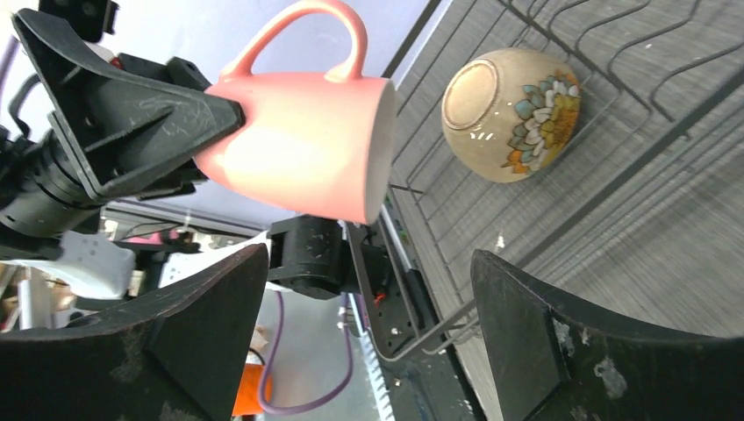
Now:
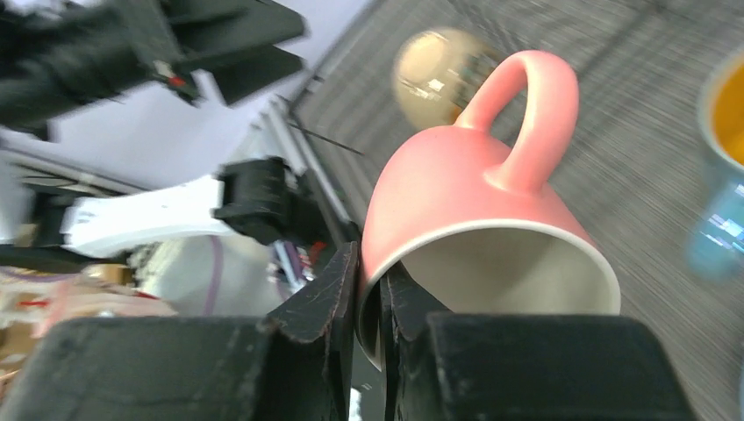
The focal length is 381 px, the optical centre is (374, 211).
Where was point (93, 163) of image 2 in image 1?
[194, 206]
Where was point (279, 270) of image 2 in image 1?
[351, 314]
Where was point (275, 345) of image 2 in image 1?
on the gripper
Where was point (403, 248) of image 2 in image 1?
moved
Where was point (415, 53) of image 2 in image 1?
[460, 87]
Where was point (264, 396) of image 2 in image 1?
on the gripper
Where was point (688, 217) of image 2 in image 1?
out of view
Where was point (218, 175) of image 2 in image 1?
[269, 233]
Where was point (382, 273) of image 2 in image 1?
moved
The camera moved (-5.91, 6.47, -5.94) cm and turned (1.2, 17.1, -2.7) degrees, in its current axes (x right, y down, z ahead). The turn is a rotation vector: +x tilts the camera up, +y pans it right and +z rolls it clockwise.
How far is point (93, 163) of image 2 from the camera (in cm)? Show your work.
In image 1: (194, 206)
Lens distortion: small
Corrected for the turn = (194, 206) rotated by (-1.2, -17.1, 2.7) degrees = (27, 200)
Parallax in x = 27 - 93 = -66 px
Pixels from centre = 27 - 374 = -347 px
Depth = (focal length * move right - pixels from centre * move ahead) / parallax = (381 * (-5.91) - (-347) * (-5.94)) / (-66) = (-2251.71 - 2061.18) / (-66) = -4312.89 / (-66) = 65.3 cm
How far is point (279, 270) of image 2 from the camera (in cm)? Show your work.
In image 1: (351, 314)
Lens distortion: small
Corrected for the turn = (351, 314) rotated by (-1.2, -17.1, 2.7) degrees = (225, 326)
Parallax in y = 326 - 270 = 56 px
Pixels from centre = 326 - 211 = 115 px
Depth = (focal length * move down - pixels from centre * move ahead) / parallax = (381 * 6.47 - 115 * (-5.94)) / 56 = (2465.07 - (-683.1)) / 56 = 3148.17 / 56 = 56.2 cm
